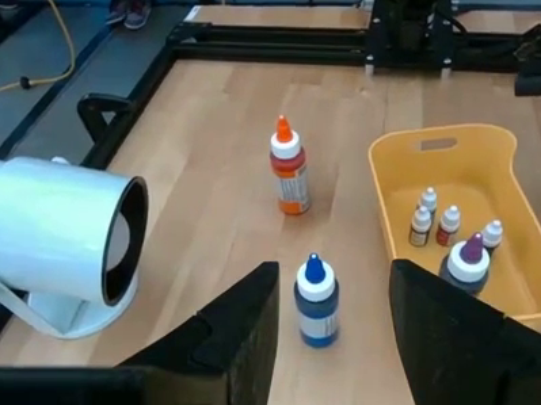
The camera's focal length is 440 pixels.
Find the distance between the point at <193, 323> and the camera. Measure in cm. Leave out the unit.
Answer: 7.2
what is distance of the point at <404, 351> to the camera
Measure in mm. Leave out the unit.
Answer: 94
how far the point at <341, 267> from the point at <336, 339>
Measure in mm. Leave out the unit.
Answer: 74
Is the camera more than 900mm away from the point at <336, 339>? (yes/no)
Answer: no
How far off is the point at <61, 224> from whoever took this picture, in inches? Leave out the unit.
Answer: 12.6
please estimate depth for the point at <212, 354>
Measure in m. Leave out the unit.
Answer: 0.062
